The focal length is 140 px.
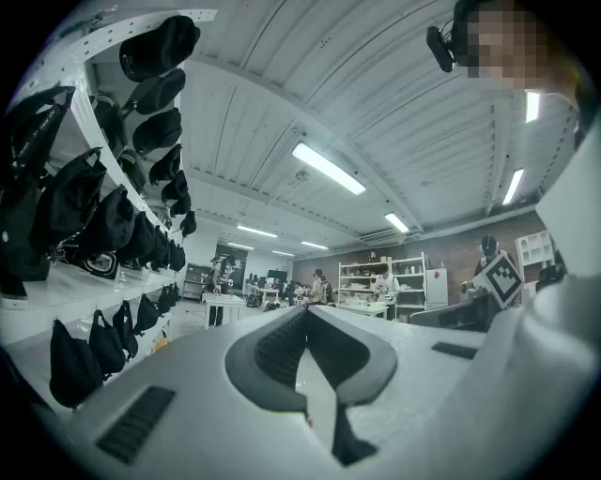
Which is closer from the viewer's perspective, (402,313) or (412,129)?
(412,129)

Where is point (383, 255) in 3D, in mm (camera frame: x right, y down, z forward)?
(2678, 580, 4269)

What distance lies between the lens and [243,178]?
242.9 centimetres

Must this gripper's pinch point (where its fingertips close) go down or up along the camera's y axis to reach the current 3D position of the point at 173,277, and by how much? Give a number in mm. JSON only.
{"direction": "down", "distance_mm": 403}

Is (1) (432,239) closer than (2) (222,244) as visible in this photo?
Yes

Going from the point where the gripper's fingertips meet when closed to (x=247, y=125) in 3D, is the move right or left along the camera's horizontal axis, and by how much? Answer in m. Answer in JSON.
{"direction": "left", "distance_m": 0.681}

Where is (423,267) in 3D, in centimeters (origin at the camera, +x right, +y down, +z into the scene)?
(315.1, 77.9, 299.7)

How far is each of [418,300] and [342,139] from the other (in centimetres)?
409.7

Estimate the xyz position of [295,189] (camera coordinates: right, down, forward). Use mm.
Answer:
(-133, -944, 2684)

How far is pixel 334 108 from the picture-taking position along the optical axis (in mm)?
1157

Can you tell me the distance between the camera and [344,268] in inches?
206.35

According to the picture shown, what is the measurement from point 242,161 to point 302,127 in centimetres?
113.1

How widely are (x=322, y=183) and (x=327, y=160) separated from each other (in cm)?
93.8

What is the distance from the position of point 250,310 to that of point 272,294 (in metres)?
1.053

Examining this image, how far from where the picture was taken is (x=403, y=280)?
138.10 inches

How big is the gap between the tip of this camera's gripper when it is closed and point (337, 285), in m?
5.461

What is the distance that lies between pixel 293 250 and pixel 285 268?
2.771 ft

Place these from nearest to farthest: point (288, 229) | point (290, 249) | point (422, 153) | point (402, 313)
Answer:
point (422, 153) → point (402, 313) → point (288, 229) → point (290, 249)

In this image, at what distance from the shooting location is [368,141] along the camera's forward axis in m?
1.487

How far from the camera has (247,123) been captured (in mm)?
1379

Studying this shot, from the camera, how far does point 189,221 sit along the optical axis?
1284mm

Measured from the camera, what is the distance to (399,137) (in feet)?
4.337

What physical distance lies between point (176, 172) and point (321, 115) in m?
1.481

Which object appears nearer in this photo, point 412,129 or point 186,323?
point 412,129

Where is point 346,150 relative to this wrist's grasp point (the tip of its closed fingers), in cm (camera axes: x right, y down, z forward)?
(50.8, -108.5, 136.2)

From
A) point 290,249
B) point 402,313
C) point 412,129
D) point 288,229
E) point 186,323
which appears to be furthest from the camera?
point 290,249

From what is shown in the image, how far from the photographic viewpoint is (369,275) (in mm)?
4303
